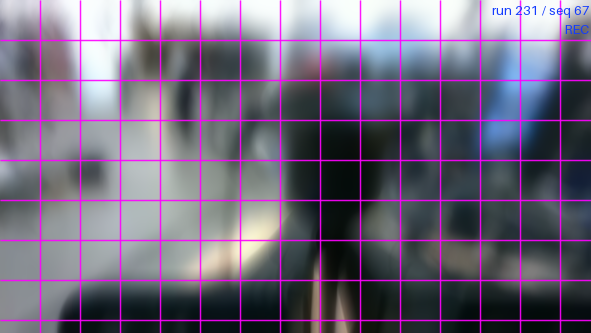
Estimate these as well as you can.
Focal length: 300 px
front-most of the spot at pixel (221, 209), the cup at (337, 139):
the cup at (337, 139)
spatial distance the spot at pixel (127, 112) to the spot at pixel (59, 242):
8.2 feet
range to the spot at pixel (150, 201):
7.3 feet
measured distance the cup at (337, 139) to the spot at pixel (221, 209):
7.6 feet
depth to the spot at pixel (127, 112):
12.5 feet
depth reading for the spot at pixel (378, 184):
0.3 feet
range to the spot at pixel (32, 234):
5.8 feet
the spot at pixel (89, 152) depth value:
9.1 feet
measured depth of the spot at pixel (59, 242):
5.7 feet
